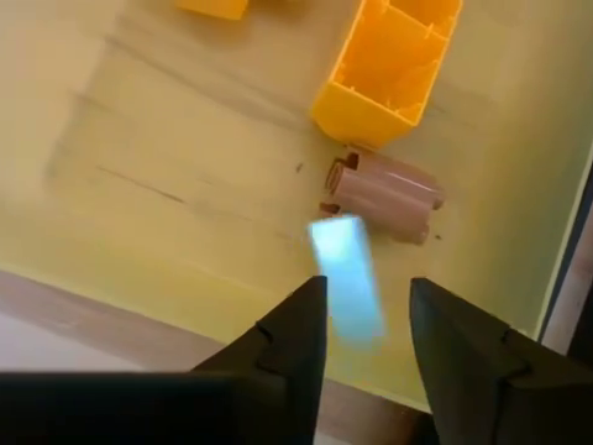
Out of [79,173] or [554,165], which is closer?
[79,173]

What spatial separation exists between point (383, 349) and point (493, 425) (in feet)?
0.40

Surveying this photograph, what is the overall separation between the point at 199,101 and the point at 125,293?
8.4cm

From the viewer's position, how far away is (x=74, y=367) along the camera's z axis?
16.3 cm

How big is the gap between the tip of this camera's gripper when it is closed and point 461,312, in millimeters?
31

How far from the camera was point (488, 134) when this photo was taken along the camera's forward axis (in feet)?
0.64

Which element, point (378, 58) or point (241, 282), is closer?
point (378, 58)

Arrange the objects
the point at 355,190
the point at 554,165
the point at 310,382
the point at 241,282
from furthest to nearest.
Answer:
the point at 554,165
the point at 241,282
the point at 355,190
the point at 310,382

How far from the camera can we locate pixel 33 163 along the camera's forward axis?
0.536ft

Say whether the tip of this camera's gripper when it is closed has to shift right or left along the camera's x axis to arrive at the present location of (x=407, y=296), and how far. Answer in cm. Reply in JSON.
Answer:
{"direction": "right", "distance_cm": 3.1}

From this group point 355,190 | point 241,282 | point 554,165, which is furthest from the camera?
point 554,165

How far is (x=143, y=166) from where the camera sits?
6.67 inches

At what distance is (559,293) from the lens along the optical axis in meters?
0.20

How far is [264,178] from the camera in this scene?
17.6cm

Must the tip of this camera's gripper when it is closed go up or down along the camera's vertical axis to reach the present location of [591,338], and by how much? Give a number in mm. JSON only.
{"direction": "down", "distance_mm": 41}

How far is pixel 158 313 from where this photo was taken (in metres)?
0.17

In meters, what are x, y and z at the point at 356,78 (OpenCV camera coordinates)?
(0.021, -0.049, 0.135)

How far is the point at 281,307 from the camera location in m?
0.09

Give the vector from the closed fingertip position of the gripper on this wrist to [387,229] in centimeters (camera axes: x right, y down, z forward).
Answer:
(1.7, -1.6, 5.4)

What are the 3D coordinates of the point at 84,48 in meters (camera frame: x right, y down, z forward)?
(-0.084, -0.069, 0.168)

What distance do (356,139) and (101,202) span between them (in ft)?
0.34

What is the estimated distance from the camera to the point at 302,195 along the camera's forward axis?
0.18 m

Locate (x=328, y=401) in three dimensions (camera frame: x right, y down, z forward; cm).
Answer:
(1.4, 8.0, 17.8)

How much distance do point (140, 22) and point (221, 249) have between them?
0.324 ft

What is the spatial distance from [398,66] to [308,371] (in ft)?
0.34

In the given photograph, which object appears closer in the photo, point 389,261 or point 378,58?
point 378,58

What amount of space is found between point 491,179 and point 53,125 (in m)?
0.19
